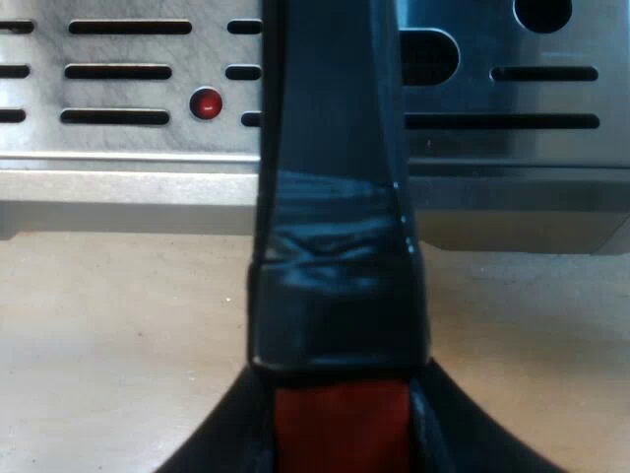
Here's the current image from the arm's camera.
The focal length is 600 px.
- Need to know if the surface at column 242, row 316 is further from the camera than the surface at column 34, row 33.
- Yes
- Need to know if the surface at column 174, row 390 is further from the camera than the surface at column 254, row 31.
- Yes
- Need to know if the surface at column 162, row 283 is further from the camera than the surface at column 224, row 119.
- Yes
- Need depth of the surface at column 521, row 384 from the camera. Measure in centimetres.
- 24.2 centimeters
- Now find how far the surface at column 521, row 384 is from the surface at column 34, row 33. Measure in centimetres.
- 22.3 centimeters
